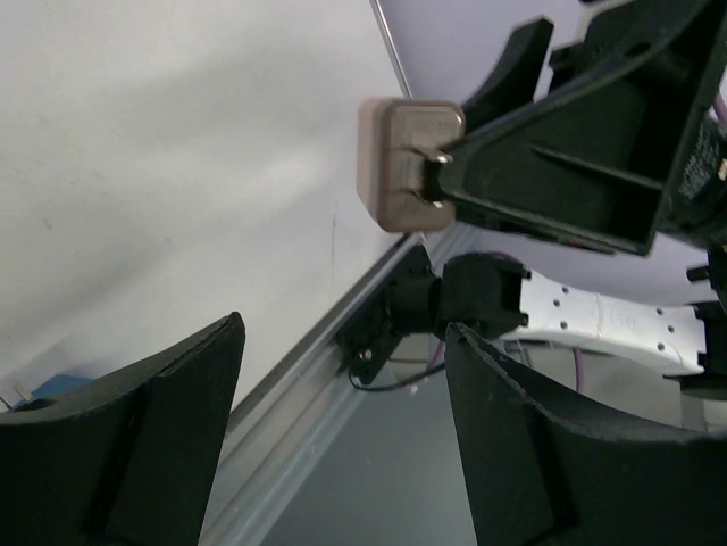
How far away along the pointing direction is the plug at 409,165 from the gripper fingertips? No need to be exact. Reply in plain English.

The plug at 409,165 lies ahead of the gripper tips, along the gripper axis, by 3 centimeters.

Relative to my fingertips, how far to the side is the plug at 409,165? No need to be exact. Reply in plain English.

Laterally, the plug at 409,165 lies away from the gripper tips by 2 centimeters right.

